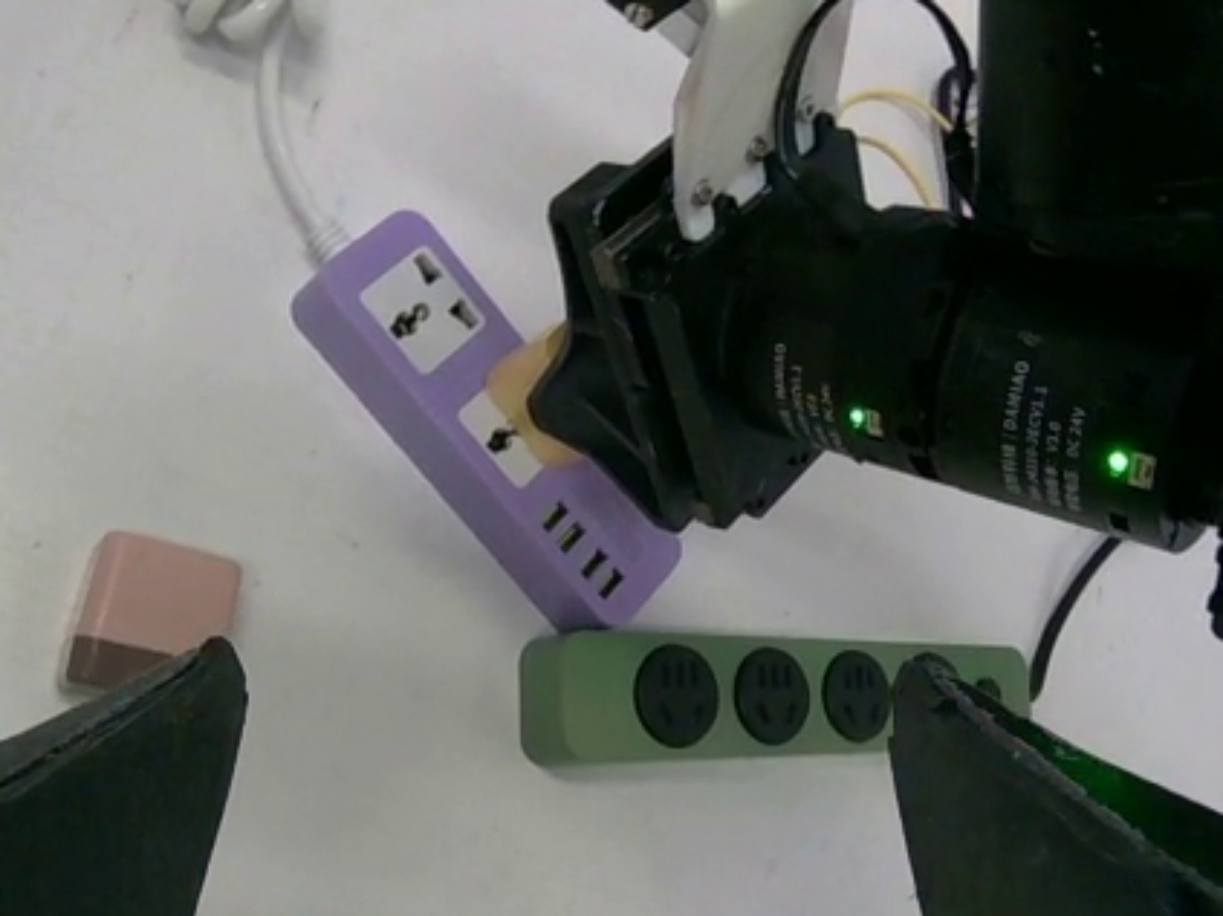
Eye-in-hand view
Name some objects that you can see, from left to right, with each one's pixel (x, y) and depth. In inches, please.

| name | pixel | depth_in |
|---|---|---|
| purple power strip | [394, 313] | 14.7 |
| green power strip | [585, 697] | 15.3 |

